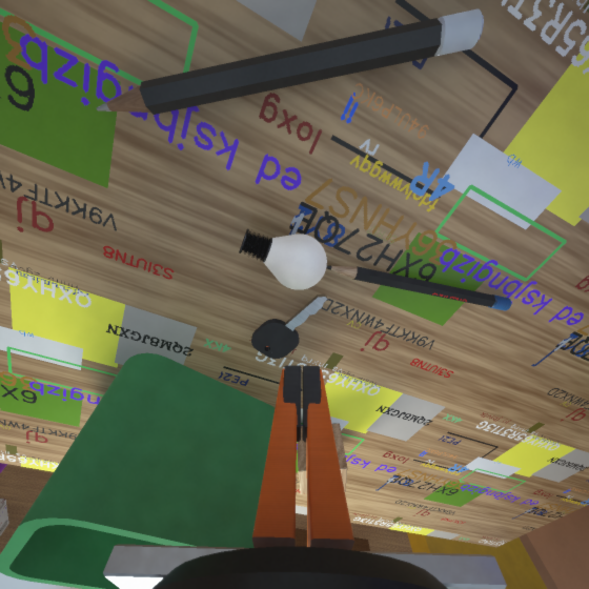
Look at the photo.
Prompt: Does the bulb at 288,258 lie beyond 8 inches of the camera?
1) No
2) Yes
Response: 1

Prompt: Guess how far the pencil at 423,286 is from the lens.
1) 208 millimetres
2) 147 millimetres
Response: 2

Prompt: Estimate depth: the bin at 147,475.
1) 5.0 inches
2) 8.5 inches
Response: 1

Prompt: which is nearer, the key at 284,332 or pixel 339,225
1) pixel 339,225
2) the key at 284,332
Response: 1

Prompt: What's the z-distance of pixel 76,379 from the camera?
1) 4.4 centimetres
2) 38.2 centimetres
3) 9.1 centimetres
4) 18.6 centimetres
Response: 4

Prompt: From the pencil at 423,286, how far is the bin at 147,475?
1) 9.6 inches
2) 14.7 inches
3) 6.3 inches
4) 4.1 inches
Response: 3

